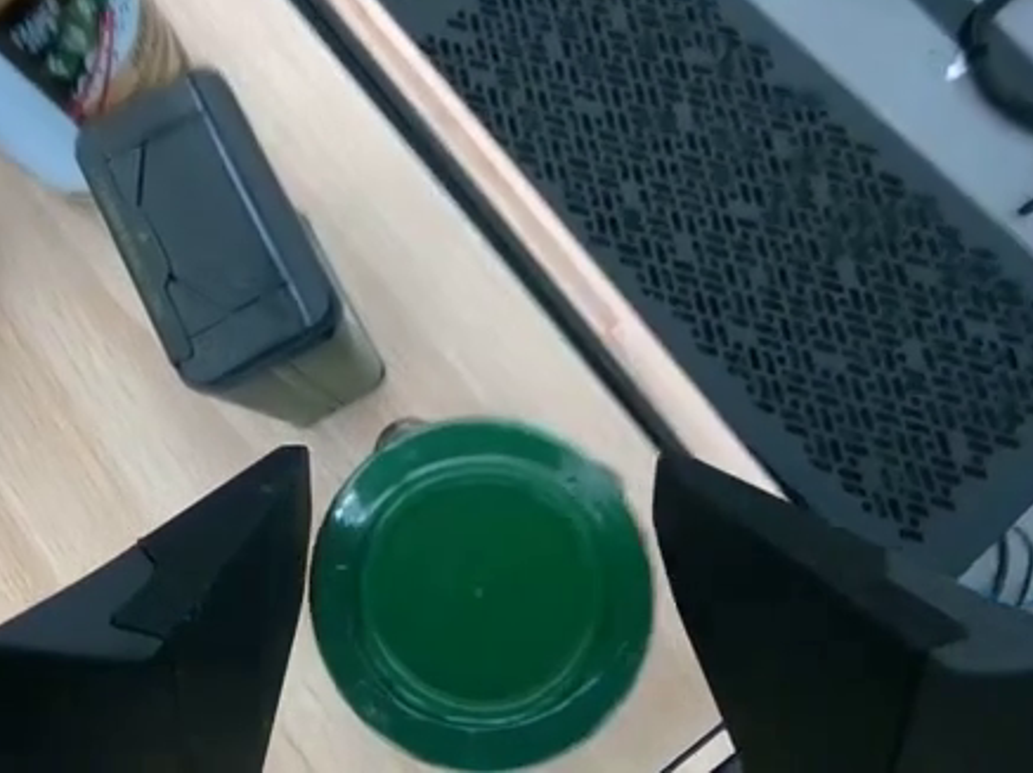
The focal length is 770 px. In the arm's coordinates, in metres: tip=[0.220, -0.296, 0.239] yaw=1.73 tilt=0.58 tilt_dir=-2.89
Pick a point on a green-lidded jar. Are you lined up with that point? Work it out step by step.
Green-lidded jar: at (483, 575)
Spot straight below the gripper: (488, 482)
Error right in the picture ≈ -0.002 m
Error up in the picture ≈ -0.013 m
Picture right, in the arm's axes = (cos(yaw), sin(yaw)) = (cos(1.73), sin(1.73)) = (-0.159, 0.987)
Picture up, in the arm's axes = (-sin(yaw), cos(yaw)) = (-0.987, -0.159)
Move = error right × picture right + error up × picture up = -0.002 × (-0.159, 0.987) + (-0.013) × (-0.987, -0.159) = (0.013, 0.000) m
Target = tip + move = (0.220, -0.296) + (0.013, 0.000) = (0.233, -0.296) m
Length of the move = √(0.013² + 0.000²) = 0.013 m
Lined up (within 0.02 m)? 0.013 < 0.02, so yes
